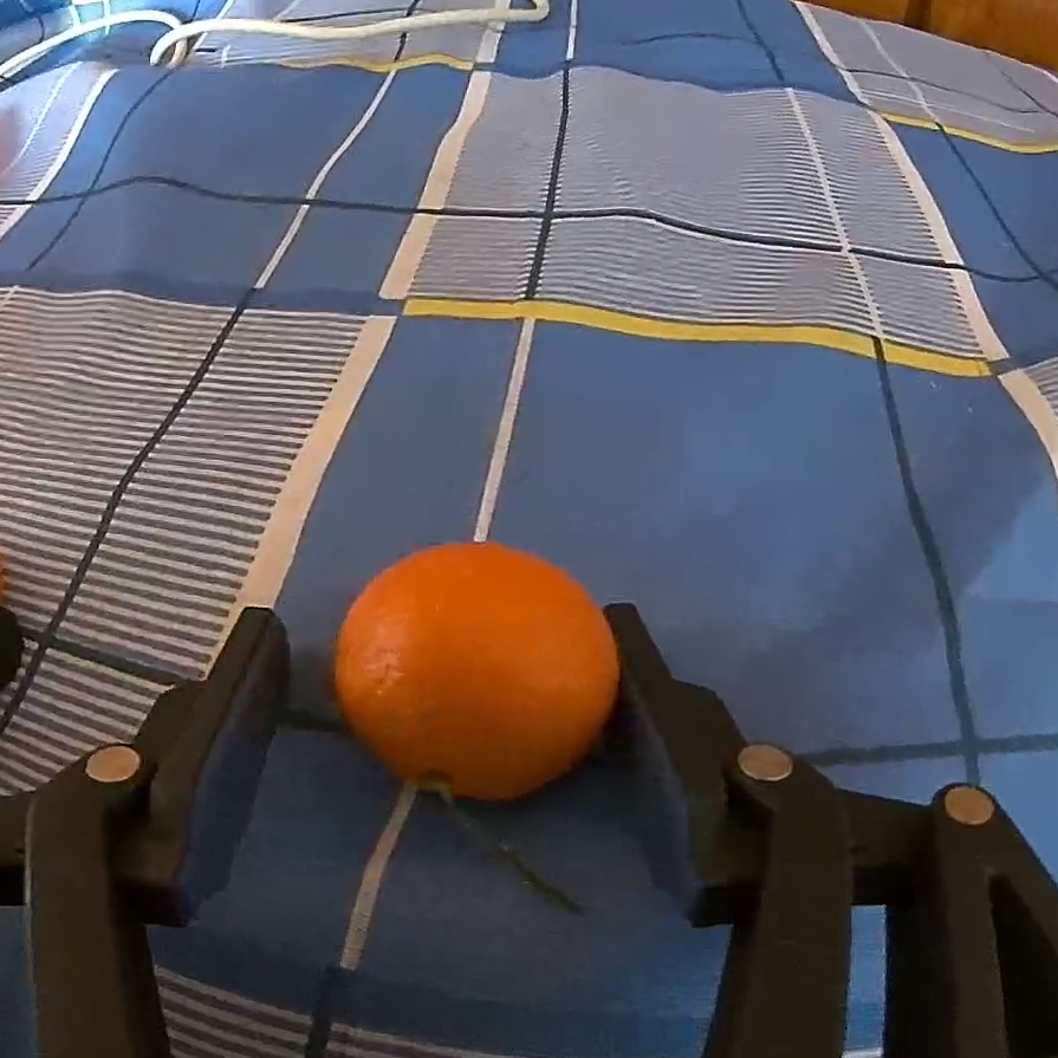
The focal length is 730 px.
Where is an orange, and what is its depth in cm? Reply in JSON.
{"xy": [474, 662], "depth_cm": 9.0}
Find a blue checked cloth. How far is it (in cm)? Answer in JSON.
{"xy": [960, 427], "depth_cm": 14.1}
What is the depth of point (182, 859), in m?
0.06
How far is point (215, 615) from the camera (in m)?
0.13
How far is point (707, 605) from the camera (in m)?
0.12
